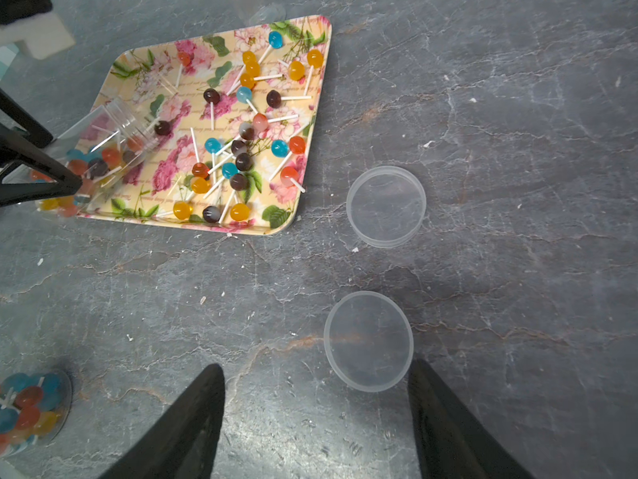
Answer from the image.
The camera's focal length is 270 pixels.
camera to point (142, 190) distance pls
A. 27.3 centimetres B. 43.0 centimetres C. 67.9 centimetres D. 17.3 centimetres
A

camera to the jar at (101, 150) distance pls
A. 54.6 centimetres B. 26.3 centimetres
B

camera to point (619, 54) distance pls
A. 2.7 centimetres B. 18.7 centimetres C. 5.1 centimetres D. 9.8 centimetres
B

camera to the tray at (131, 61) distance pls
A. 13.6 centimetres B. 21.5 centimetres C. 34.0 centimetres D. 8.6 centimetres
C

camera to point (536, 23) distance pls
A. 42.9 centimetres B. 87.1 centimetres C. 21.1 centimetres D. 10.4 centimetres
C

